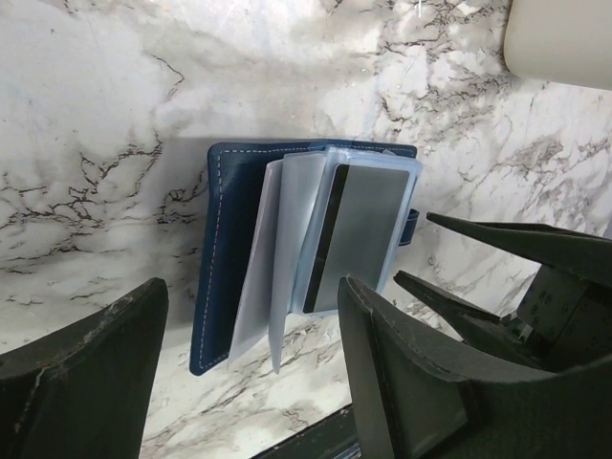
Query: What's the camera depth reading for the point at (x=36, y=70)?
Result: about 12.3 cm
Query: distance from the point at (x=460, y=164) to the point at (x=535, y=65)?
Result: about 7.6 cm
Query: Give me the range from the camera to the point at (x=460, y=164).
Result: about 31.1 cm
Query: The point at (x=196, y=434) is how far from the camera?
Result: about 23.9 cm
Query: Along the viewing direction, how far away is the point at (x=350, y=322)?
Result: about 12.9 cm
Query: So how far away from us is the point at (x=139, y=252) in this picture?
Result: about 17.0 cm
